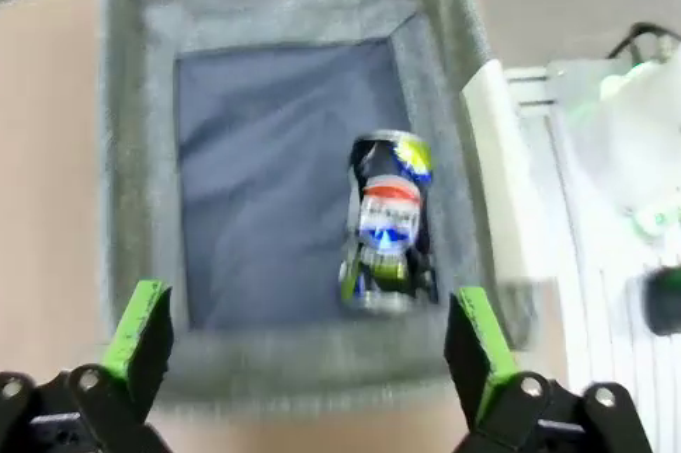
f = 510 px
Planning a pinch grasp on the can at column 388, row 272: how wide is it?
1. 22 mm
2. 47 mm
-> 2
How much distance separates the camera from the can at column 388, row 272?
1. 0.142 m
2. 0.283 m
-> 2
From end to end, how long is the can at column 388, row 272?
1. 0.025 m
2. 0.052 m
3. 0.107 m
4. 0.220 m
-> 3
